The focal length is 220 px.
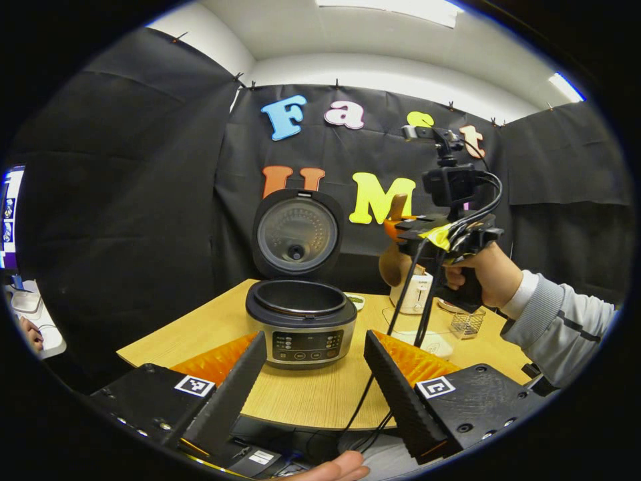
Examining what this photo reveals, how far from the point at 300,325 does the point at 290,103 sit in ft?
4.226

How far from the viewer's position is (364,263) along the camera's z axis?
1042mm

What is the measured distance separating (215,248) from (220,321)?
0.622 m

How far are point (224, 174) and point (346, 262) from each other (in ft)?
2.730

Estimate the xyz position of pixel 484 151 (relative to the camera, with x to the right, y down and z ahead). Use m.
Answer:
(1.072, -0.667, 0.968)

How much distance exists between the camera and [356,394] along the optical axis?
276mm

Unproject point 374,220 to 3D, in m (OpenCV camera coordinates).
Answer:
(0.276, -0.118, 1.054)

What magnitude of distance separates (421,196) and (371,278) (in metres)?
0.563

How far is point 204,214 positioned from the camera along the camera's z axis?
0.956m

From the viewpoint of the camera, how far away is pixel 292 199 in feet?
1.559

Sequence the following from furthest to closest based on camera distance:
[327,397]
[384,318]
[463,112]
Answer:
[463,112] → [384,318] → [327,397]

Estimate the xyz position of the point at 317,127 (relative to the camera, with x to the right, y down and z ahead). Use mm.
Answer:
(-19, -711, 1027)

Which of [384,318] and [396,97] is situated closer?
[384,318]

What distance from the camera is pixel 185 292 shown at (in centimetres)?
86.6

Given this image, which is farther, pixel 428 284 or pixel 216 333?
pixel 428 284

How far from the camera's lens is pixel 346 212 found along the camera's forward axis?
1053 mm

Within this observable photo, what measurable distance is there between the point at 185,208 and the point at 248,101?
0.847 metres

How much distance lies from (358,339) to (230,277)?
81.2 cm

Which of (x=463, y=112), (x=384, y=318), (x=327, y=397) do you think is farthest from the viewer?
(x=463, y=112)

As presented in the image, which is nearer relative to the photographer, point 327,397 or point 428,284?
point 327,397

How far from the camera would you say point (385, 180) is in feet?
3.443

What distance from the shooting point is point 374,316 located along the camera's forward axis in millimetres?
666

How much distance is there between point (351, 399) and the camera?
0.263 m
